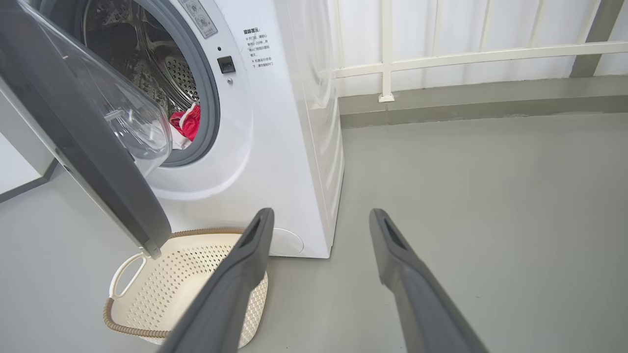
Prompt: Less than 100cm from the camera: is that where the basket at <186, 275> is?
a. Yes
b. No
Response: a

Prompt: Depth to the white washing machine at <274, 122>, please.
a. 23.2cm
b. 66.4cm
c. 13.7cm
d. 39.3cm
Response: d

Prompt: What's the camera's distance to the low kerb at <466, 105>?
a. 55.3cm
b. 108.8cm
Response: b

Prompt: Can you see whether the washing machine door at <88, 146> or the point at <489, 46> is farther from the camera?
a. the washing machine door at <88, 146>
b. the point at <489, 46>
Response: b

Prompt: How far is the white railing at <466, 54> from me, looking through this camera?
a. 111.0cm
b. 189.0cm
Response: a

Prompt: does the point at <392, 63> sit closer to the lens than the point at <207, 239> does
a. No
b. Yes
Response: a

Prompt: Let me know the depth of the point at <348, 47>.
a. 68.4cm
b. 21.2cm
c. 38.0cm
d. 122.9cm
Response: d

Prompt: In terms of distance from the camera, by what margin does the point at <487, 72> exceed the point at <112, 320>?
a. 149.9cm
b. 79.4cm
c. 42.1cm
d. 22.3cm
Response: b

